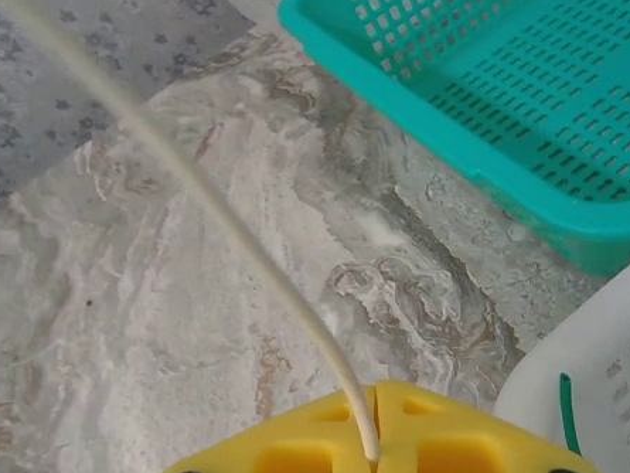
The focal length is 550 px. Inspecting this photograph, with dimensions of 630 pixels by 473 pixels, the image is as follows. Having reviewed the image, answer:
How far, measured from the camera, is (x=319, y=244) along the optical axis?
0.348 m

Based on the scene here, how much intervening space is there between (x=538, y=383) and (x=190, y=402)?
0.722 feet

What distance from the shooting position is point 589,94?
1.065 ft

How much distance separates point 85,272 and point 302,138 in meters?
0.184

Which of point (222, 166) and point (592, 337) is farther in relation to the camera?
point (222, 166)

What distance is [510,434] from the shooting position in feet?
0.233

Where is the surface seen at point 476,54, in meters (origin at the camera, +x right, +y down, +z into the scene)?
(0.117, -0.132, 0.385)

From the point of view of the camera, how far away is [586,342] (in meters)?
0.150

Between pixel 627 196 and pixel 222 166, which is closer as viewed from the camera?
pixel 627 196

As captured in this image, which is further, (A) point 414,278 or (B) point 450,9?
(B) point 450,9

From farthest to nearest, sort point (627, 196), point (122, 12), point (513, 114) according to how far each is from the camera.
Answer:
point (122, 12)
point (513, 114)
point (627, 196)

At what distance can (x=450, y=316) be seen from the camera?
0.286 m

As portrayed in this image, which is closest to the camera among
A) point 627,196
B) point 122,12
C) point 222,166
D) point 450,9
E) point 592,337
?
point 592,337

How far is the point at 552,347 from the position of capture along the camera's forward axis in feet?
0.499

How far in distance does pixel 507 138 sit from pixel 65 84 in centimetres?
43.0

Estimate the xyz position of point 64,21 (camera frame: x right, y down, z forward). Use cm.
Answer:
(-23.0, -19.8, 51.8)

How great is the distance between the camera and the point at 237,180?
412 millimetres

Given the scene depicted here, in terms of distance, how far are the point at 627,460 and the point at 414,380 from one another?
0.108 meters

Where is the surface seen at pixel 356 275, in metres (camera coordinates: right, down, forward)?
(0.024, 0.022, 0.324)

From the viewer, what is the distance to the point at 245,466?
6.9 cm

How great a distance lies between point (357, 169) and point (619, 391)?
237 mm

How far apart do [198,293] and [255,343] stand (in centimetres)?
6.0

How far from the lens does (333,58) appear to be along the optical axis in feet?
0.896
